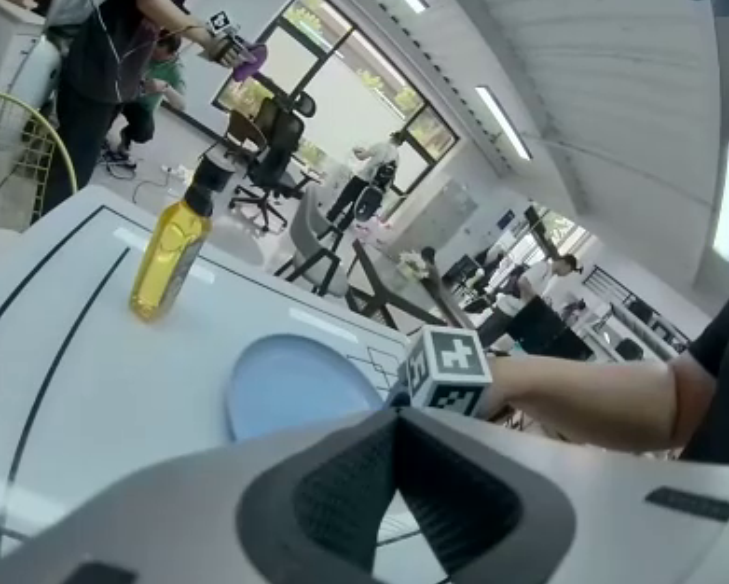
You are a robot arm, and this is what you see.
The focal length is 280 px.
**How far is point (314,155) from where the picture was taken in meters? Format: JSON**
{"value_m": 3.96}

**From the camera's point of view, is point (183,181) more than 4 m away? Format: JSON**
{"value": false}

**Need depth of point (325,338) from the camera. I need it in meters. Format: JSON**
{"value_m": 0.54}

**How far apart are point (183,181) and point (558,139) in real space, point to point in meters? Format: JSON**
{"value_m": 3.91}

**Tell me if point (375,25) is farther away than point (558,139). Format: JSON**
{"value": true}

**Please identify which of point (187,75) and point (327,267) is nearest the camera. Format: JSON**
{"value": "point (327,267)"}

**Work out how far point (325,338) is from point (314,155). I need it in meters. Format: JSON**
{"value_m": 4.09}

